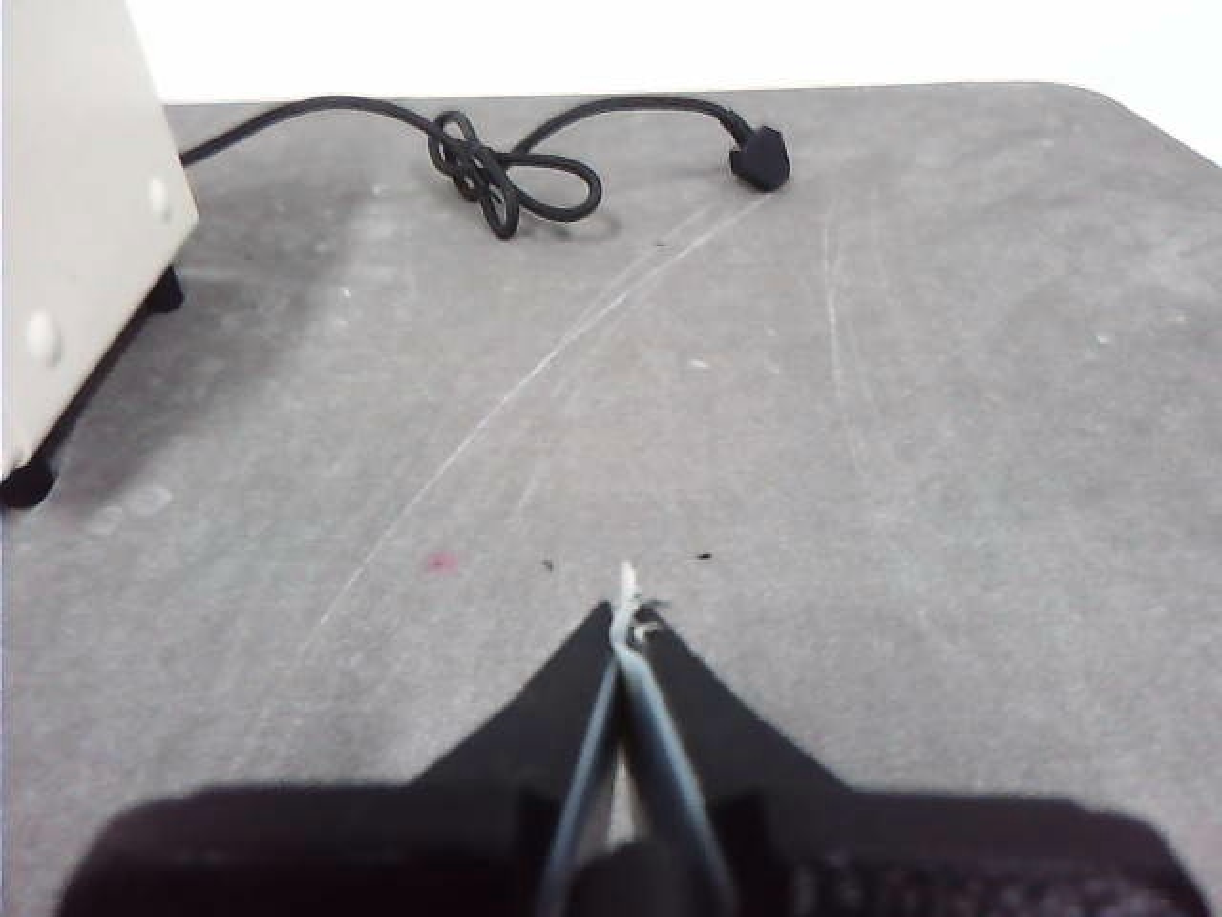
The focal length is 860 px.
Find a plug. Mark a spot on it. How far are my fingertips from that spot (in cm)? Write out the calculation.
Where the fingertips would meet: pixel (625, 622), depth ≈ 13.4 cm
Plug: pixel (757, 155), depth ≈ 52.7 cm
Ahead = object depth - fingertip depth = 52.7 - 13.4 = 39.3 cm
Right of the fingertips ≈ 8.0 cm
Down from the fingertips ≈ -20.9 cm
Distance = sqrt(ahead^2 + right^2 + down^2) = sqrt(39.3^2 + 8.0^2 + (-20.9)^2) = 45.2 cm
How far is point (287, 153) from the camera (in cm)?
58.4
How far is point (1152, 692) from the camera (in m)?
0.245
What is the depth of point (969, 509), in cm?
30.5
